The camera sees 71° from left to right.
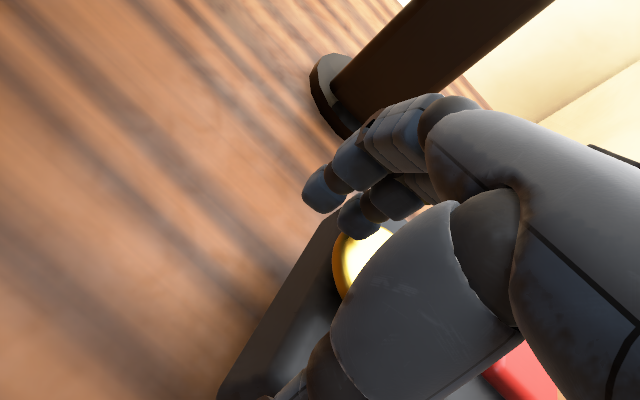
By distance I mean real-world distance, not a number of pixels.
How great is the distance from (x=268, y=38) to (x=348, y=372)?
0.353 meters

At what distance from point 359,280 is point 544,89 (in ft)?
7.553

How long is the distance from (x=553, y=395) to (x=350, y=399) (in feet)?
0.646

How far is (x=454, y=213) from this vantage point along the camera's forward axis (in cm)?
7.7

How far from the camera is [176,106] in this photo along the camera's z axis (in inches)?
11.12

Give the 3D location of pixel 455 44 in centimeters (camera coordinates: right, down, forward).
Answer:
(9.9, -11.3, 32.6)

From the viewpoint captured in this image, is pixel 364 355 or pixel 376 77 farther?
pixel 376 77

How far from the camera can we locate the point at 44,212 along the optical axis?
0.664 feet

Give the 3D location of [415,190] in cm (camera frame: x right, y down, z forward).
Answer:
(3.3, -0.3, 15.4)

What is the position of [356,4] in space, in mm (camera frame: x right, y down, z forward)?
(44, -237, 542)

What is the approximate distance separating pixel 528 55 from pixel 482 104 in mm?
1611

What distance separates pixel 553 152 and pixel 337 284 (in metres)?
0.117

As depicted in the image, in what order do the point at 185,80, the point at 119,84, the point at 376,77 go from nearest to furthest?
1. the point at 119,84
2. the point at 185,80
3. the point at 376,77

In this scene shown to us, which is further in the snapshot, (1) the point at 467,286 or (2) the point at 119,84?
(2) the point at 119,84

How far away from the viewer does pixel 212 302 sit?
0.233m

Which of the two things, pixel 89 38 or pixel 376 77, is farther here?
pixel 376 77

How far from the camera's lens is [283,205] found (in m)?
0.300

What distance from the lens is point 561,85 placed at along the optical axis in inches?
80.15

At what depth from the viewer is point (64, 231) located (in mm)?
204

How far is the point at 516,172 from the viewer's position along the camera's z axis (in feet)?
0.240

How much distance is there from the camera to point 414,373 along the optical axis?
7.5 cm

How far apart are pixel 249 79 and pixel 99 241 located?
0.179 m

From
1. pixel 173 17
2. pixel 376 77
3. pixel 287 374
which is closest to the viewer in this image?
pixel 287 374
